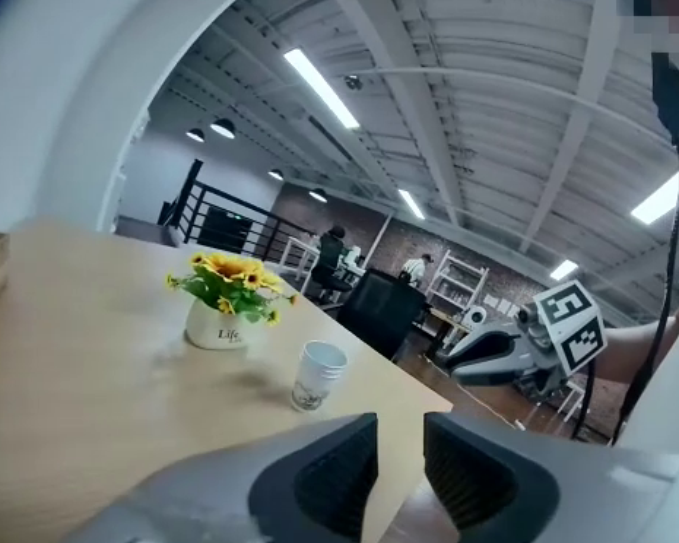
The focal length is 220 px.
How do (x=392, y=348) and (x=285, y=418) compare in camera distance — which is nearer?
(x=285, y=418)

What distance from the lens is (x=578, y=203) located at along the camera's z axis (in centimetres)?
166.0

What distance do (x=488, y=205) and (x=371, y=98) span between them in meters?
2.544

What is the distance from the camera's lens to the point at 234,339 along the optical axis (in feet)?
1.321

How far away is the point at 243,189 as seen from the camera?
5217 mm

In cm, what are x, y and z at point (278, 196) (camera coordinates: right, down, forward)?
(-160.5, -193.2, 573.2)

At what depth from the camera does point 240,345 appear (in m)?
0.421

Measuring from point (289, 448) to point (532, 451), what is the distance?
3.27 inches

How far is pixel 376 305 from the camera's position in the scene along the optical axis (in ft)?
4.605

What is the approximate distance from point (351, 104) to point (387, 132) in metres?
0.667

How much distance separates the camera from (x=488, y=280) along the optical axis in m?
3.823

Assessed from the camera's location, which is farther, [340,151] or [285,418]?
[340,151]

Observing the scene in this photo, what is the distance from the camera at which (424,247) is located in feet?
14.939

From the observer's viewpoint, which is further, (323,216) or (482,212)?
(323,216)

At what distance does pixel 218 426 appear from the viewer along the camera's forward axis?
239mm

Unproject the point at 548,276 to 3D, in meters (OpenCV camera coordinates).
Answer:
(4.114, -0.013, 3.196)

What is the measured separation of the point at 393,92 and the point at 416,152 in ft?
4.630

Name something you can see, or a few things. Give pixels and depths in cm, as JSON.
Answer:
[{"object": "small white ceramic flower pot", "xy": [221, 334], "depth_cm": 38.2}, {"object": "white paper cup", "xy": [317, 374], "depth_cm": 30.5}]
